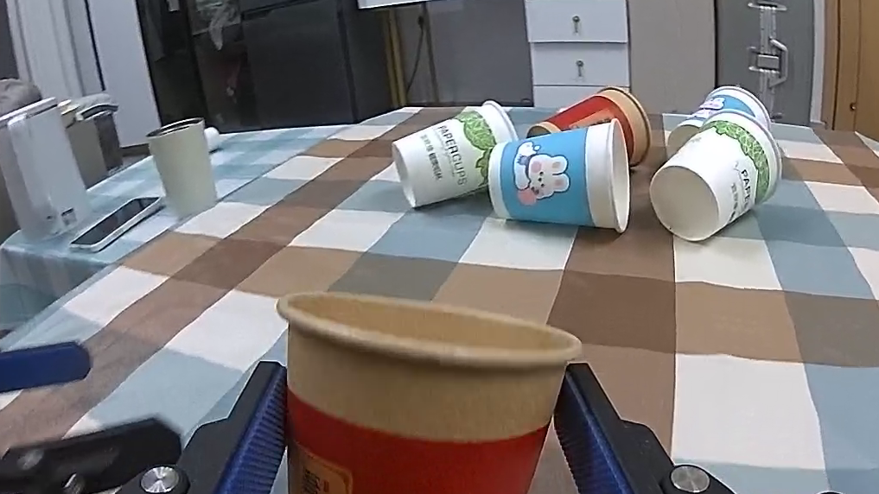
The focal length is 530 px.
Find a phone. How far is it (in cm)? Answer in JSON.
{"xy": [103, 231], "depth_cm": 71.4}
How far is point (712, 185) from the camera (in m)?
0.283
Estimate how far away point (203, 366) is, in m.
0.257
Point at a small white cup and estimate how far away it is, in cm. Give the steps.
Position in the image: (439, 161)
Opposite edges: (399, 176), (515, 134)
Apparent size = √((515 - 399)² + (176 - 134)²) = 123 px
Actual size ≈ 9.2 cm
Depth = focal length · actual size / apparent size = 530 · 9.2 / 123 = 39.6 cm
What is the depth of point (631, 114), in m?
0.396
